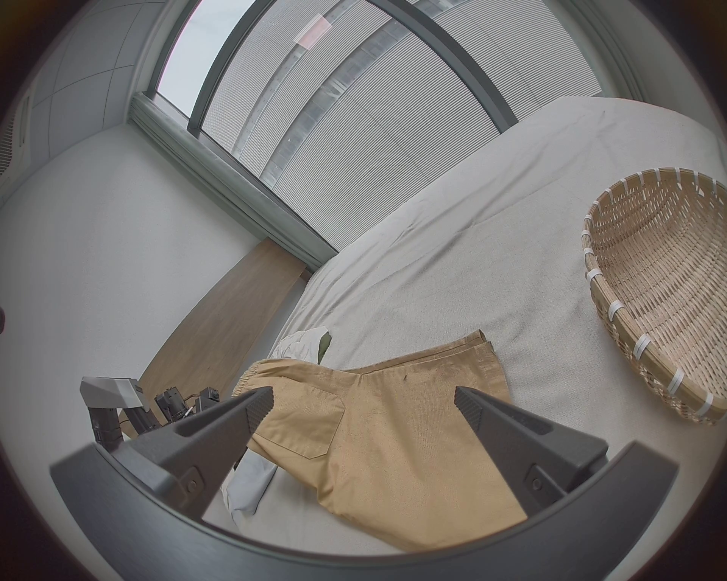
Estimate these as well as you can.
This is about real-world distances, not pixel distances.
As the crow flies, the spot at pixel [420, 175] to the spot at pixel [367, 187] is 33 centimetres.
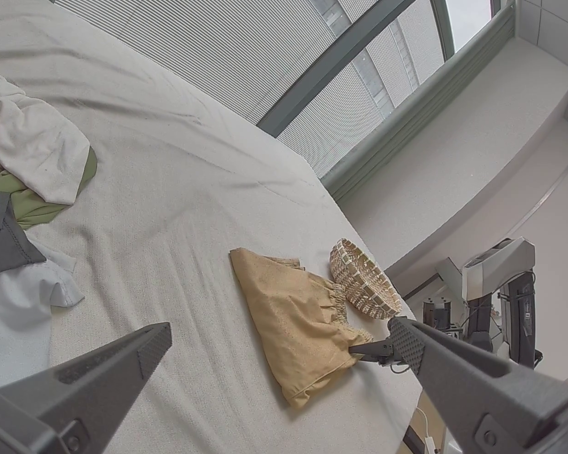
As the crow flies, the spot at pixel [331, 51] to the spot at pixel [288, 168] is 84 centimetres.
